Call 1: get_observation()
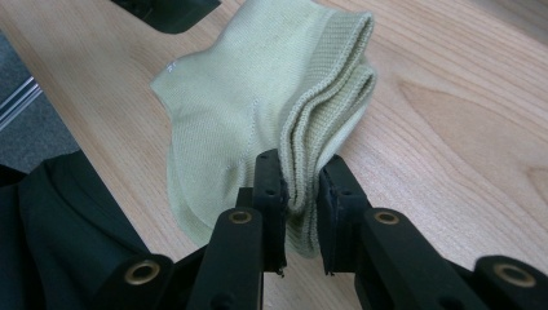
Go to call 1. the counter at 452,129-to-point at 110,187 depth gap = 0.024 metres
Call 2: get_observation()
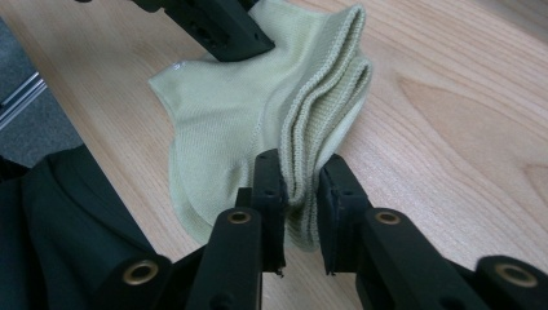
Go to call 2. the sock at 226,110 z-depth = 0.110 metres
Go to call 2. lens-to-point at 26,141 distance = 0.967 metres
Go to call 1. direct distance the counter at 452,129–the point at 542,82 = 0.038 metres
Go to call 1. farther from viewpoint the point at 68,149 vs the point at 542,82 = the point at 68,149
